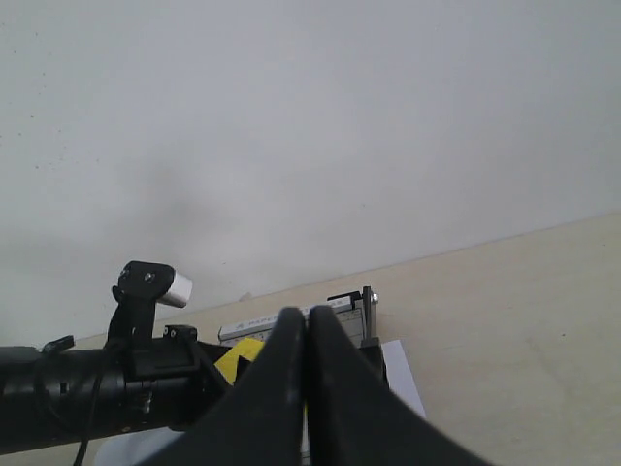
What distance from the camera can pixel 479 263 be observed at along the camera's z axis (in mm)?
627

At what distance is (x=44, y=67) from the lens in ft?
2.03

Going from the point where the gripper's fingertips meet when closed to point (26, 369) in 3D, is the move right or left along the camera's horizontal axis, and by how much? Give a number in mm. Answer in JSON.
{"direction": "left", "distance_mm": 170}

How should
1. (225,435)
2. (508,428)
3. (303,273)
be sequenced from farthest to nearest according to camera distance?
1. (303,273)
2. (508,428)
3. (225,435)

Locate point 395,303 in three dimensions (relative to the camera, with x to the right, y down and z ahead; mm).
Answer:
(108, 114, 600)

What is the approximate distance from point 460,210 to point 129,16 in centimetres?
48.9

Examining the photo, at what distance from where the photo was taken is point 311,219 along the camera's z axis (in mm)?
675

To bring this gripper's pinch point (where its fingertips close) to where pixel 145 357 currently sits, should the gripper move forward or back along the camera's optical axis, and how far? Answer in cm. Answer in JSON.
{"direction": "forward", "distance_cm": 20.8}

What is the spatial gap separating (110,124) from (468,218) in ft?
1.64

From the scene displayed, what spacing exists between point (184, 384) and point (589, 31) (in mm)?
569

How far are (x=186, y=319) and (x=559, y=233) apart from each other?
1.784ft

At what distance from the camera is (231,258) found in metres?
0.71

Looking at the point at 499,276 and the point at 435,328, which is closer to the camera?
the point at 435,328

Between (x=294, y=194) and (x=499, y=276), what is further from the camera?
(x=294, y=194)

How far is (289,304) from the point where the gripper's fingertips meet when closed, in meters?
0.57

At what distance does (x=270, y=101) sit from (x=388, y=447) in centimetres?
58.0

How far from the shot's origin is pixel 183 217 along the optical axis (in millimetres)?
689

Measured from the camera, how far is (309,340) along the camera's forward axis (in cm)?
9.9

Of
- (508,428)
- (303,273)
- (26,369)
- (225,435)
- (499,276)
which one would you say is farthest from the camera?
(303,273)

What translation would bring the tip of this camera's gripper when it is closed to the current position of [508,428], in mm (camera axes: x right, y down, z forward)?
(160, 140, 265)

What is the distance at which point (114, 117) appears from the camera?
63.8cm

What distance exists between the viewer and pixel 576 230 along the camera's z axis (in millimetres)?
627

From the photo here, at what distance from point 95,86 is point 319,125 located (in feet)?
0.96

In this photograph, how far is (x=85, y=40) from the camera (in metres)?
0.60

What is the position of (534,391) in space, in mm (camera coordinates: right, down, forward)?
(191, 152, 411)

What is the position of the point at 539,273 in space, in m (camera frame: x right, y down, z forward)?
(0.271, 0.071, 0.566)

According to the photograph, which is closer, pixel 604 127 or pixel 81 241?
pixel 604 127
